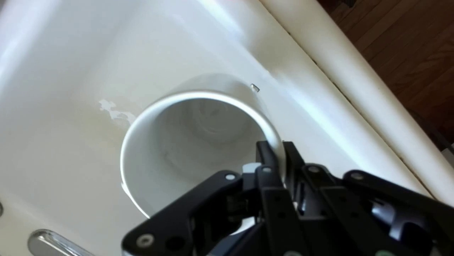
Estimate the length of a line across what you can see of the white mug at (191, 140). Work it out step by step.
Actual size ≈ 8.8 cm
Opposite edges: (120, 162), (267, 118)
Size in the image = √((267 − 120)² + (162 − 118)²) = 153 px
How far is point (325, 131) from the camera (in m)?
0.338
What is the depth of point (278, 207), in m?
0.093
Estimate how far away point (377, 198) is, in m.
0.108
